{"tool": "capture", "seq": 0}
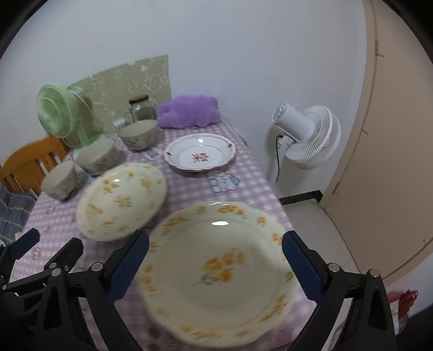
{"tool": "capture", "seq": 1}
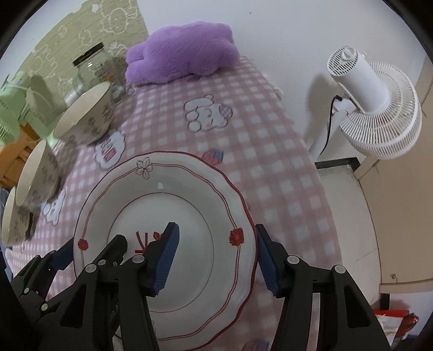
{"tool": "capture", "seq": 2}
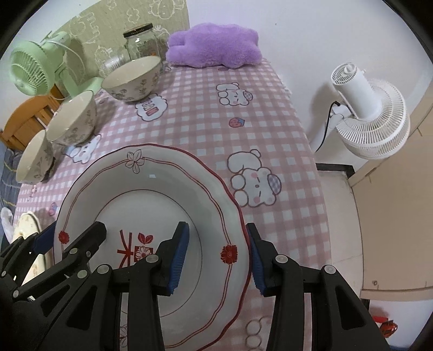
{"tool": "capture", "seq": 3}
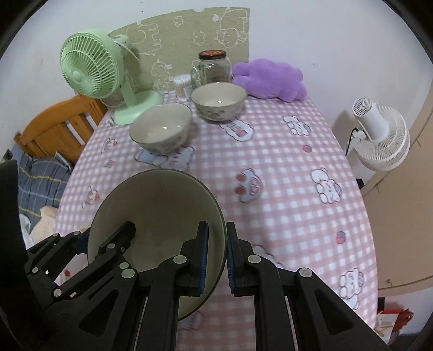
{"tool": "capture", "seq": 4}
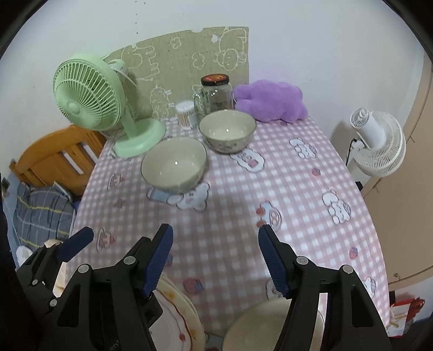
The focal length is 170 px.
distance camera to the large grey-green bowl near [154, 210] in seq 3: 14.6 centimetres
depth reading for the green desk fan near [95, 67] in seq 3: 21.0 centimetres
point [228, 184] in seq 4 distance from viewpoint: 33.4 centimetres
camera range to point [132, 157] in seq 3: 33.5 centimetres
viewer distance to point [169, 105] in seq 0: 54.4 centimetres
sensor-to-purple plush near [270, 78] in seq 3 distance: 37.1 centimetres
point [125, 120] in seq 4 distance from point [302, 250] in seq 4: 51.5 centimetres
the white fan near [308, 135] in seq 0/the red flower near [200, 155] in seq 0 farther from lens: The white fan
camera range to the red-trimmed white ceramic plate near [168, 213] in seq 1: 14.6 centimetres
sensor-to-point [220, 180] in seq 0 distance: 35.6 centimetres
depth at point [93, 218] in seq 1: 13.8 centimetres
